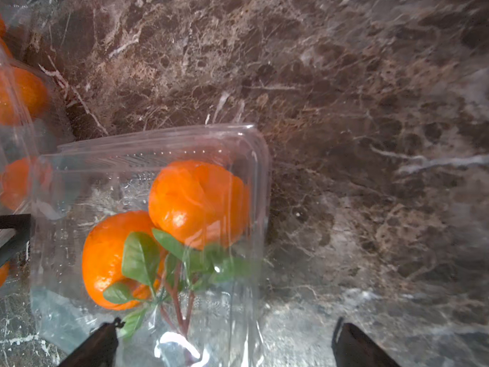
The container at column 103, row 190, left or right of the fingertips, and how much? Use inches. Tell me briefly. Estimate: 4.9 in left.
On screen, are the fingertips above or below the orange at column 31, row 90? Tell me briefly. In the image, the fingertips are below the orange at column 31, row 90.
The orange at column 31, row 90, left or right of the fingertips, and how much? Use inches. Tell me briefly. Estimate: 7.6 in left.
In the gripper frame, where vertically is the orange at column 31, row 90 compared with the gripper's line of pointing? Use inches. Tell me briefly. The orange at column 31, row 90 is 2.8 in up.
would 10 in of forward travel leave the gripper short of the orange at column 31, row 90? no
